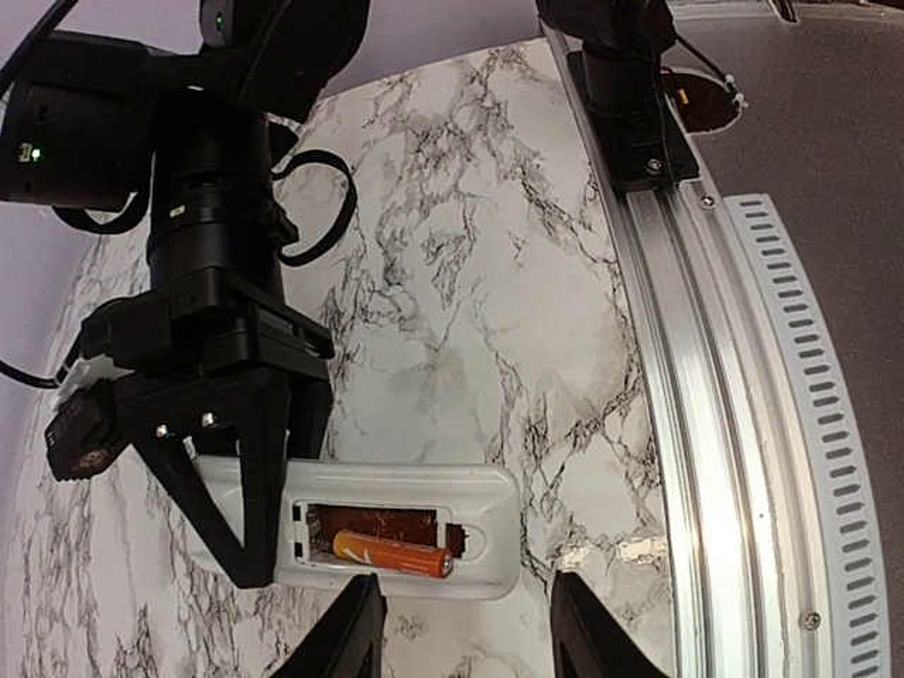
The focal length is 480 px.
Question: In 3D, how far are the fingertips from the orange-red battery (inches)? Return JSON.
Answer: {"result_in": 2.3}

